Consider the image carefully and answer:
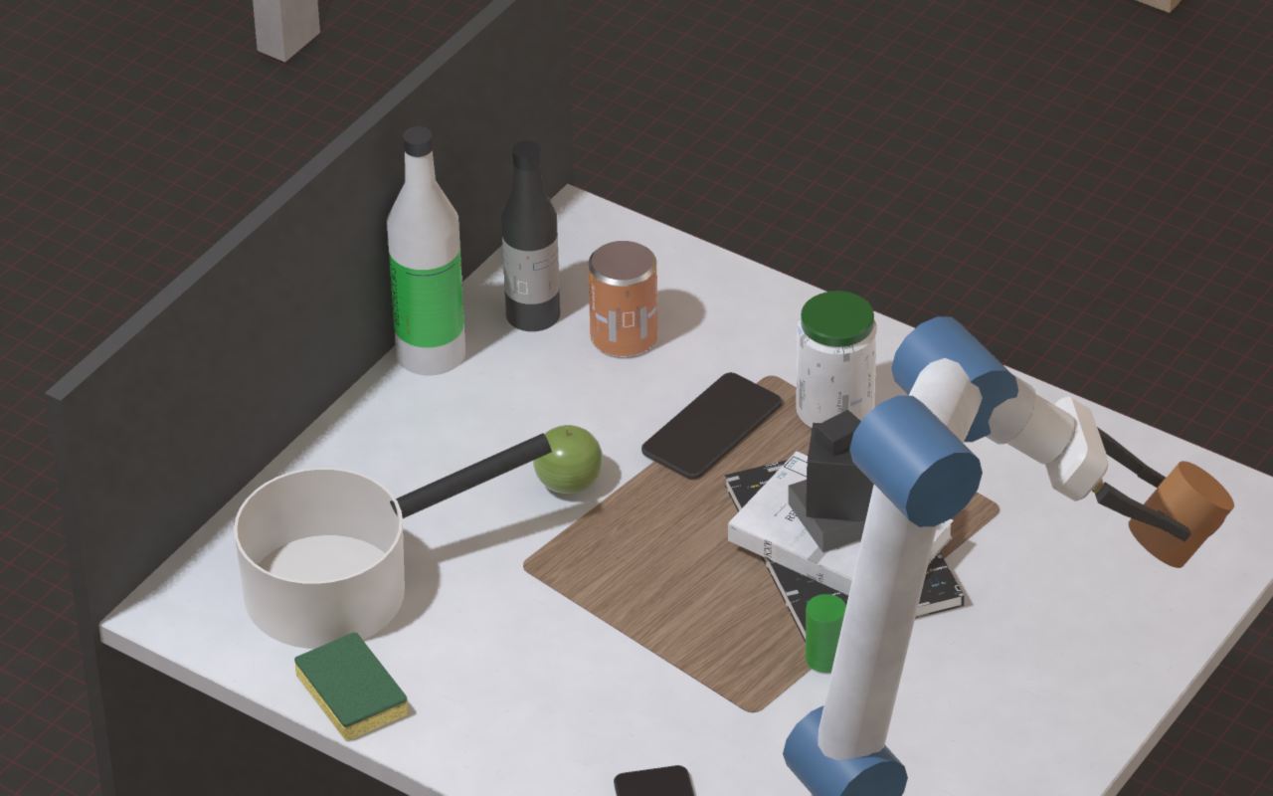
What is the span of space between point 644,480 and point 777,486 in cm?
15.3

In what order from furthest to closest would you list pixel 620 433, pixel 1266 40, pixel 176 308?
pixel 1266 40 → pixel 620 433 → pixel 176 308

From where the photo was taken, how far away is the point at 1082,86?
6508mm

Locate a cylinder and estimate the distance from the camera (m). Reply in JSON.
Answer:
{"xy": [822, 631], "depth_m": 4.230}

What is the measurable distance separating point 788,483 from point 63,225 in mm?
2154

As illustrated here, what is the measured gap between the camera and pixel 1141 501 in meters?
4.450

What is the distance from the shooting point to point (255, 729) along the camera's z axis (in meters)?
4.705

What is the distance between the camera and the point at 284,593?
4259 mm

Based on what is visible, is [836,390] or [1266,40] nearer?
[836,390]

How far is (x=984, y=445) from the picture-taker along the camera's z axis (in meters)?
4.518

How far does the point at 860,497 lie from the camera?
430.9cm

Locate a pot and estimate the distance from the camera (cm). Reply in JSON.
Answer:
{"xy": [339, 546], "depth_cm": 441.0}

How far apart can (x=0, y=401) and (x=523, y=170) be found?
1682 millimetres

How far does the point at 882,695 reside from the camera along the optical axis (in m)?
3.858

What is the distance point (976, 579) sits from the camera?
4.368 meters

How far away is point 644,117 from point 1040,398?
260.4cm

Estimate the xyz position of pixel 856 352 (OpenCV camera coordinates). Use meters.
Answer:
(0.230, -0.047, 4.453)

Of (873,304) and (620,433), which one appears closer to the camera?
(620,433)

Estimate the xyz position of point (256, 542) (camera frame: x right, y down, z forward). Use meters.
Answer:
(-0.390, 0.148, 4.374)
